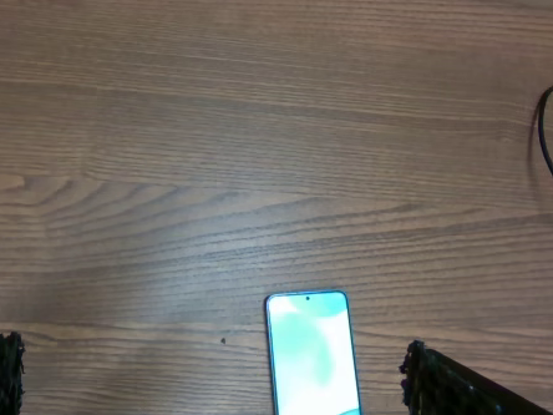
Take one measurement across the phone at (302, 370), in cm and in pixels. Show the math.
Physical size: about 7.4 cm
Endpoints: (271, 374), (354, 366)
Size in pixels = sqrt((354 - 271)^2 + (374 - 366)^2) = 83 px
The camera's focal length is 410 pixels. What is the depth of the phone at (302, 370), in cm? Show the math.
Depth = focal length * physical size / size in pixels = 410 * 7.4 / 83 = 36.6 cm
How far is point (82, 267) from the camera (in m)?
0.340
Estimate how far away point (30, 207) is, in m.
0.343
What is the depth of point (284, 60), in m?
0.412
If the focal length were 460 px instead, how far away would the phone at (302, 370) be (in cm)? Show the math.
Depth = focal length * physical size / size in pixels = 460 * 7.4 / 83 = 41.0 cm
